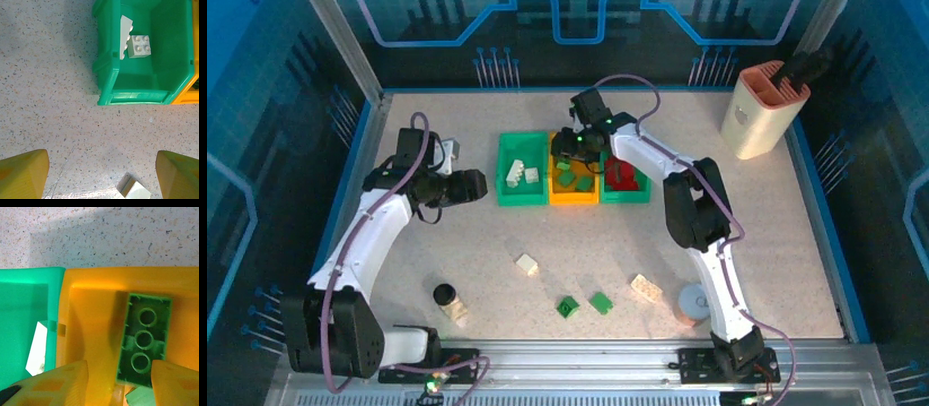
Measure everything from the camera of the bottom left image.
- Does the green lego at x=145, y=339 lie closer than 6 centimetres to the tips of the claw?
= yep
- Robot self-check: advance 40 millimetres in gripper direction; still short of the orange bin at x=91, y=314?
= nope
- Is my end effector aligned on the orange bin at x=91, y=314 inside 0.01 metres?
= nope
